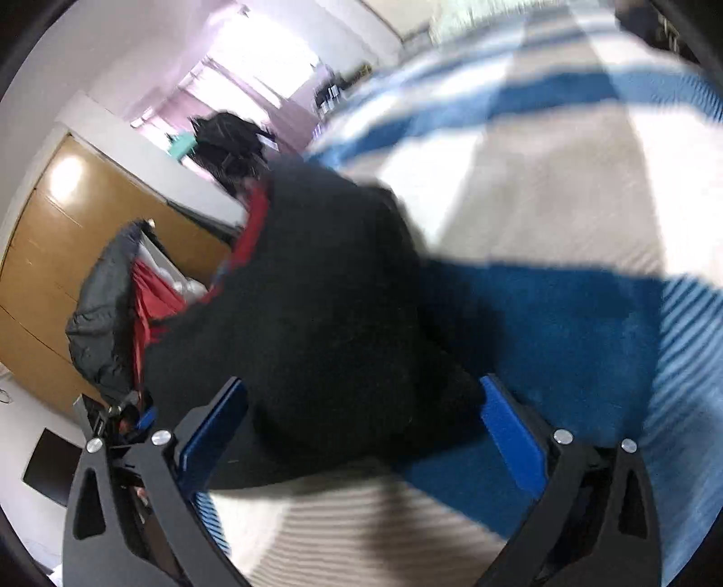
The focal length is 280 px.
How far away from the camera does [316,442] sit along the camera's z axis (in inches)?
4.30

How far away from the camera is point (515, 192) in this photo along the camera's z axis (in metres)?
0.162

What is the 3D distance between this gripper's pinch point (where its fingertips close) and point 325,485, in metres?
0.073

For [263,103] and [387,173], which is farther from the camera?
[263,103]

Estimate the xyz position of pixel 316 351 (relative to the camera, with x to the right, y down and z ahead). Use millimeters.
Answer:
(-20, 21, 112)

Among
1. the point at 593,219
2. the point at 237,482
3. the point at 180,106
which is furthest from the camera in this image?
the point at 180,106

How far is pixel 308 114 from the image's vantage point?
3.295 meters

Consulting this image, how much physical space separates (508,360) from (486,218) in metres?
0.104

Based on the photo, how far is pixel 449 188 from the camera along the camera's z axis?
217 millimetres

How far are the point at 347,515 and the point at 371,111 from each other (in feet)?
2.367

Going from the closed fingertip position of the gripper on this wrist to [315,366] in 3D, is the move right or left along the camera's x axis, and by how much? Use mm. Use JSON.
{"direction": "left", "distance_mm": 22}

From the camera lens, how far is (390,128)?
1.313ft

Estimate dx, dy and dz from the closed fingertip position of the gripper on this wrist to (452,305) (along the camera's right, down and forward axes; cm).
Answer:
(5.2, -3.4, 3.1)

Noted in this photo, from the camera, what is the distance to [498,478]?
8.6cm

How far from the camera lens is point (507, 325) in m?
0.126

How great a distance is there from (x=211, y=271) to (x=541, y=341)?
194.9cm

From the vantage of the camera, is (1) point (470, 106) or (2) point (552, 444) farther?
(1) point (470, 106)

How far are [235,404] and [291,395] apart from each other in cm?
2.5

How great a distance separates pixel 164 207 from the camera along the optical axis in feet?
4.621

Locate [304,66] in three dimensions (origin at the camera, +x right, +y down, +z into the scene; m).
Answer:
(-0.837, -3.239, 2.720)

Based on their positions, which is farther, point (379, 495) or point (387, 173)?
point (387, 173)

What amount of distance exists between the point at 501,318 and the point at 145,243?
52.22 inches

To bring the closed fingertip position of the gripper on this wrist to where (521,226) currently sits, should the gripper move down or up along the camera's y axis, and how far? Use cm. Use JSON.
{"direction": "up", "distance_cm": 8.2}

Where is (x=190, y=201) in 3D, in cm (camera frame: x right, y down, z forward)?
(-141.3, -80.2, 179.8)

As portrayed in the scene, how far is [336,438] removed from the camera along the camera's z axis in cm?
10.7

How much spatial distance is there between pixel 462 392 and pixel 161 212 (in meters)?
2.002

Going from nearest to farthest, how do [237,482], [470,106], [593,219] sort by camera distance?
[593,219] → [237,482] → [470,106]
